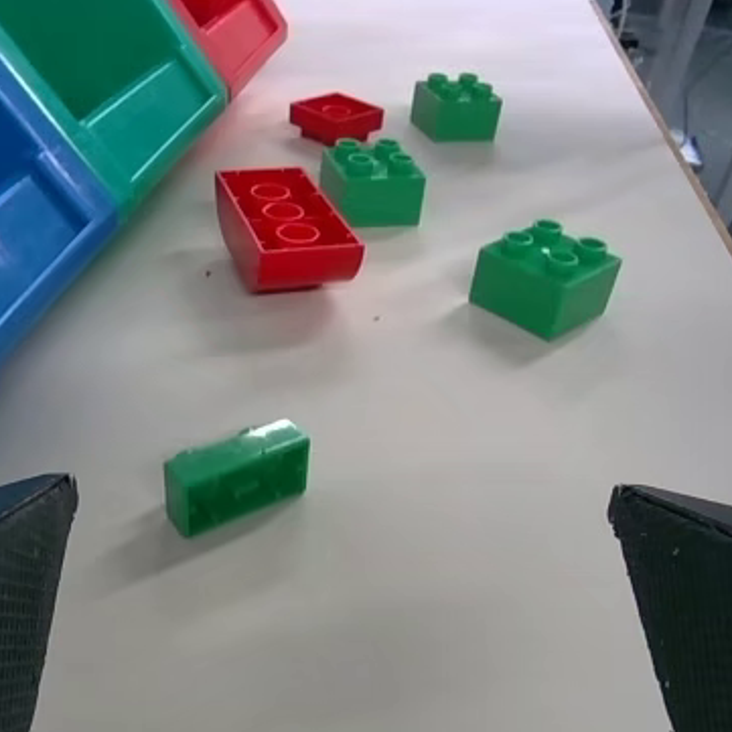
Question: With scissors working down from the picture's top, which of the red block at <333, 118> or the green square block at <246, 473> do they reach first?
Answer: the red block

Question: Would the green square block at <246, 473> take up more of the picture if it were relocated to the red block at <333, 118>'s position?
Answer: no

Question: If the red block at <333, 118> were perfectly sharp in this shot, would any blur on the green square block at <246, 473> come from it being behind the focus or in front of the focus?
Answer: in front of the focus

